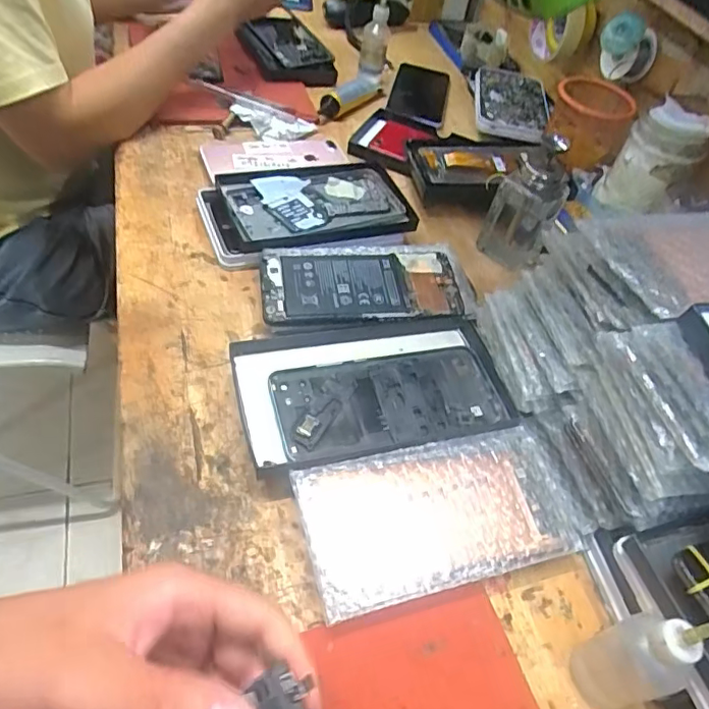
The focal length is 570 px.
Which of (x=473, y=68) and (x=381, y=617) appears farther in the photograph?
(x=473, y=68)

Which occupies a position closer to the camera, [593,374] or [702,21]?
[593,374]

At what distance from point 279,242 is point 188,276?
82 mm

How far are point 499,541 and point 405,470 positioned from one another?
7.1cm

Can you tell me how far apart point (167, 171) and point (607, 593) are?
527mm

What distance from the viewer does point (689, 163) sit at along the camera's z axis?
20.82 inches

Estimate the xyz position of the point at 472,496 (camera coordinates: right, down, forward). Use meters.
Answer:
(0.075, 0.091, 0.363)

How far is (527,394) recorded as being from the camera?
39.9cm

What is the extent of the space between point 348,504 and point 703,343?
0.216 m

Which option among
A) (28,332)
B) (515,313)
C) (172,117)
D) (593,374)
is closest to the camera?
(593,374)

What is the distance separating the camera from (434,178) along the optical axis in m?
0.577

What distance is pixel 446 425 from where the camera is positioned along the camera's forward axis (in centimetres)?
40.1

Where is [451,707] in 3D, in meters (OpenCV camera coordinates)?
(0.052, 0.189, 0.305)

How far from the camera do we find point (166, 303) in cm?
46.0

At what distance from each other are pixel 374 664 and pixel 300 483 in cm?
10.8

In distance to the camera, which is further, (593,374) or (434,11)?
(434,11)

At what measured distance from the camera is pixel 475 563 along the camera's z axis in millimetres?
338

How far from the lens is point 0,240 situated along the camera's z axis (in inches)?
25.13

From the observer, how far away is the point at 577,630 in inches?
13.69

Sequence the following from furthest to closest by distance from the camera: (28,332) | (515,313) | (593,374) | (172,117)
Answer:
1. (28,332)
2. (172,117)
3. (515,313)
4. (593,374)

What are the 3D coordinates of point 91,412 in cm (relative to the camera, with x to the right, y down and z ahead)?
(-56.2, 12.3, 121.4)

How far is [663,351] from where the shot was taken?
29.9 cm

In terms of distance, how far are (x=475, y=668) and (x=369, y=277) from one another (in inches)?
11.35
